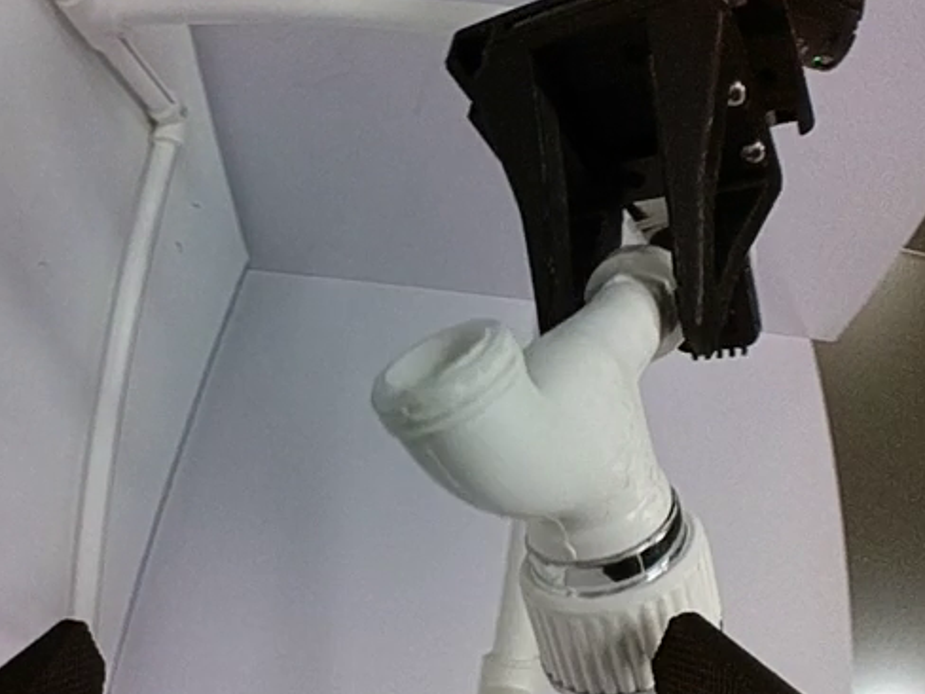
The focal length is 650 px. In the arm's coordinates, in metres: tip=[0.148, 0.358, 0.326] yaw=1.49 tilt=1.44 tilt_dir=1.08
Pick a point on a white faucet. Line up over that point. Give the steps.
White faucet: at (548, 425)
Spot straight below the gripper: left of the image
Error right in the image ≈ 0.028 m
Error up in the image ≈ 0.029 m
Image right, in the arm's axes = (cos(yaw), sin(yaw)) = (cos(1.49), sin(1.49)) = (0.081, 0.997)
Image up, in the arm's axes = (-sin(yaw), cos(yaw)) = (-0.997, 0.081)
Move = error right × image right + error up × image up = 0.028 × (0.081, 0.997) + 0.029 × (-0.997, 0.081) = (-0.027, 0.030) m
New position = tip + move = (0.148, 0.358) + (-0.027, 0.030) = (0.121, 0.388) m
Length of the move = √((-0.027)² + 0.030²) = 0.040 m
Lined up already (within 0.02 m)? 0.040 ≥ 0.02, so no
